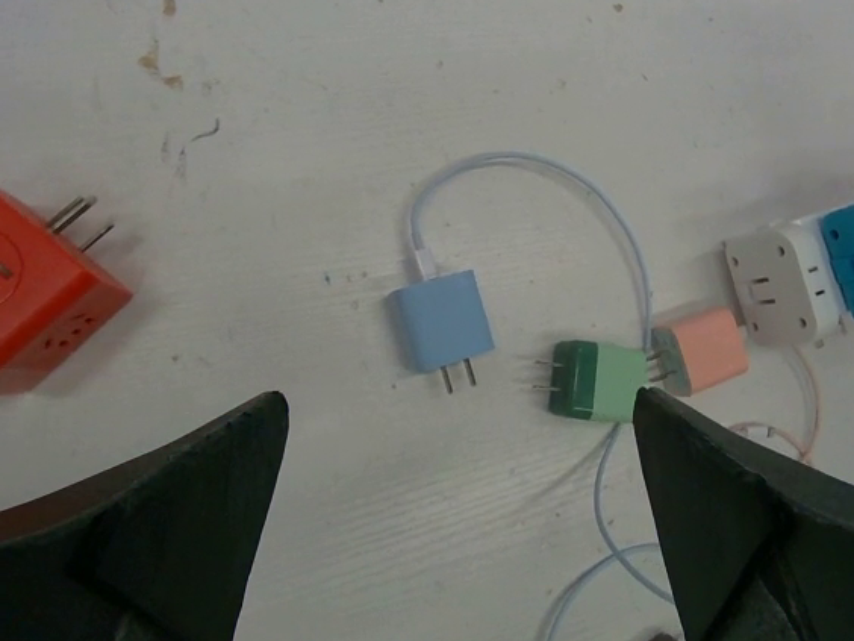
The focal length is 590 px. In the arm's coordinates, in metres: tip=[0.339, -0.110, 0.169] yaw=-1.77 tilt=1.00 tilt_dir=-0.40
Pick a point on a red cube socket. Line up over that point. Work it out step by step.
Red cube socket: pixel (58, 297)
Where the gripper would land: (382, 385)
Error right in the picture ≈ -0.123 m
Error up in the picture ≈ 0.032 m
Picture right, in the arm's axes = (cos(yaw), sin(yaw)) = (cos(-1.77), sin(-1.77)) = (-0.198, -0.980)
Picture up, in the arm's axes = (-sin(yaw), cos(yaw)) = (0.980, -0.198)
Move = error right · picture right + error up · picture up = -0.123 · (-0.198, -0.980) + 0.032 · (0.980, -0.198) = (0.056, 0.114) m
Target = tip + move = (0.339, -0.110) + (0.056, 0.114) = (0.395, 0.004) m
Length of the move = √(0.056² + 0.114²) = 0.127 m
Already lined up (within 0.02 m)? 0.127 ≥ 0.02, so no
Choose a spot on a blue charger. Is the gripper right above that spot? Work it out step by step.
Blue charger: pixel (442, 320)
Where the gripper would land: (382, 385)
Error right in the picture ≈ 0.024 m
Error up in the picture ≈ 0.030 m
Picture right, in the arm's axes = (cos(yaw), sin(yaw)) = (cos(-1.77), sin(-1.77)) = (-0.198, -0.980)
Picture up, in the arm's axes = (-sin(yaw), cos(yaw)) = (0.980, -0.198)
Move = error right · picture right + error up · picture up = 0.024 · (-0.198, -0.980) + 0.030 · (0.980, -0.198) = (0.025, -0.029) m
Target = tip + move = (0.339, -0.110) + (0.025, -0.029) = (0.364, -0.139) m
Length of the move = √(0.025² + (-0.029)²) = 0.038 m
Lined up (within 0.02 m)? 0.038 ≥ 0.02, so no
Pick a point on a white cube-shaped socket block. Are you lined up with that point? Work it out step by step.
White cube-shaped socket block: pixel (785, 285)
Where the gripper would land: (382, 385)
Error right in the picture ≈ 0.209 m
Error up in the picture ≈ 0.052 m
Picture right, in the arm's axes = (cos(yaw), sin(yaw)) = (cos(-1.77), sin(-1.77)) = (-0.198, -0.980)
Picture up, in the arm's axes = (-sin(yaw), cos(yaw)) = (0.980, -0.198)
Move = error right · picture right + error up · picture up = 0.209 · (-0.198, -0.980) + 0.052 · (0.980, -0.198) = (0.010, -0.215) m
Target = tip + move = (0.339, -0.110) + (0.010, -0.215) = (0.349, -0.325) m
Length of the move = √(0.010² + (-0.215)²) = 0.215 m
Lined up (within 0.02 m)? 0.215 ≥ 0.02, so no
